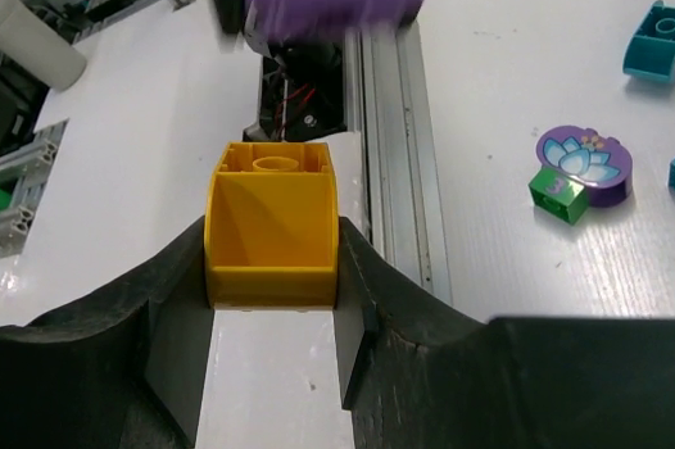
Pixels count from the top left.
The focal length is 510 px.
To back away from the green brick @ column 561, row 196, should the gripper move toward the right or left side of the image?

left

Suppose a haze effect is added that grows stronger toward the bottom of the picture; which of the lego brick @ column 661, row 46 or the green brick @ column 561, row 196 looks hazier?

the green brick

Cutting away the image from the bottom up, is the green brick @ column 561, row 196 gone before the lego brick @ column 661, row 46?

yes

